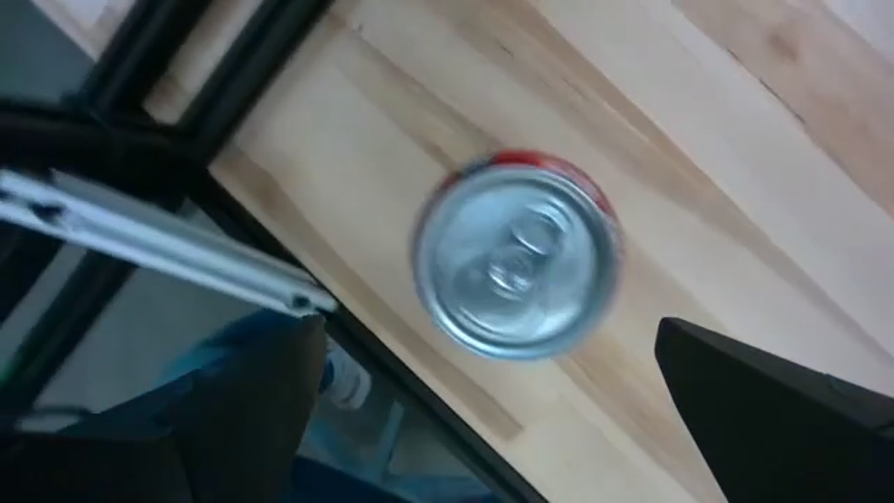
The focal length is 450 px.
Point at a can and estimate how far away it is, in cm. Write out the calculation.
Location: (517, 236)
Edges: (412, 254), (622, 254)
Apparent size = 622 - 412 = 210 px
Real size: about 6.1 cm
Depth = focal length * real size / apparent size = 450 * 6.1 / 210 = 13.1 cm
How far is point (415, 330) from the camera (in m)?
0.281
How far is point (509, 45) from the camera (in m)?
0.245
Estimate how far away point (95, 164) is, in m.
0.221
